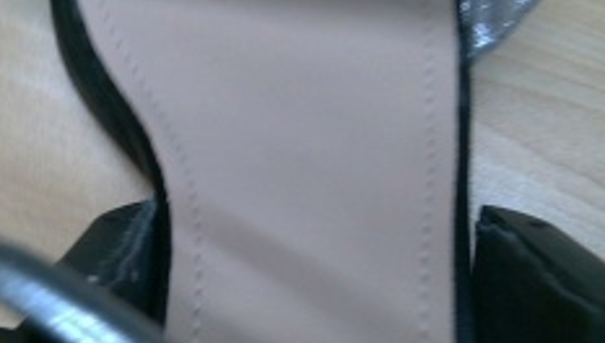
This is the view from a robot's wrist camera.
Query: Depth estimate for the spot at pixel (473, 6), please.
Result: 10.4 cm from the camera.
Query: Depth estimate for the spot at pixel (367, 245), please.
Result: 9.9 cm from the camera.
Query: Depth estimate for the spot at pixel (486, 289), please.
Result: 9.0 cm from the camera.
